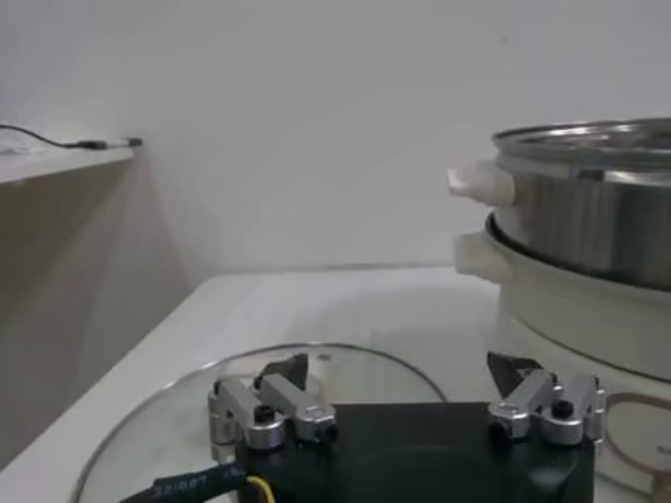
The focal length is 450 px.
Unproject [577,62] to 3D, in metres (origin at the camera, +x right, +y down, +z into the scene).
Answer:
(0.328, -0.256, 0.579)

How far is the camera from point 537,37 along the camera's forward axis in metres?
0.577

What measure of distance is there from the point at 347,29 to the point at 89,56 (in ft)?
1.223

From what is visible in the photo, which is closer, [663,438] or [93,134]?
[663,438]

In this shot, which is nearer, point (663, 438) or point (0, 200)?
point (663, 438)

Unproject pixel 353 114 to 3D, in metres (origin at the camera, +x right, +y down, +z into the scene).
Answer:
(0.027, -0.196, 0.645)

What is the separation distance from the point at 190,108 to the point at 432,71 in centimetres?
35.2

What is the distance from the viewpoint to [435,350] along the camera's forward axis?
46.5 cm

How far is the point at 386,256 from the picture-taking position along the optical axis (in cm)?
70.5

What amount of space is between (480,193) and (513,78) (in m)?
0.377

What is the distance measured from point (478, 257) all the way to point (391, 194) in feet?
1.139

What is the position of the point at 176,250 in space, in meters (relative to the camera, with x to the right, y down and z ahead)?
(-0.252, -0.001, 0.746)

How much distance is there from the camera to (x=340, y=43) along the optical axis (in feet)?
2.028

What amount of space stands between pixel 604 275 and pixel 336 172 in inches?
18.70

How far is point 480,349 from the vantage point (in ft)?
1.502

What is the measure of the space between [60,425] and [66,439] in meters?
0.025

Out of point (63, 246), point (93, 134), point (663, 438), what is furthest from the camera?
point (63, 246)

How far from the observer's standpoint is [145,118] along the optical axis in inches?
27.08

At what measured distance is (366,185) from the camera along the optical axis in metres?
0.674

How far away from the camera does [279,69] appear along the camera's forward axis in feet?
2.102

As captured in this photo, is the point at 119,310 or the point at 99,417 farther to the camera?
the point at 119,310

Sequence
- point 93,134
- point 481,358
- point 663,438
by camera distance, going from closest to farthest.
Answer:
point 663,438
point 481,358
point 93,134

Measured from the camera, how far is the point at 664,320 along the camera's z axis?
0.747 feet
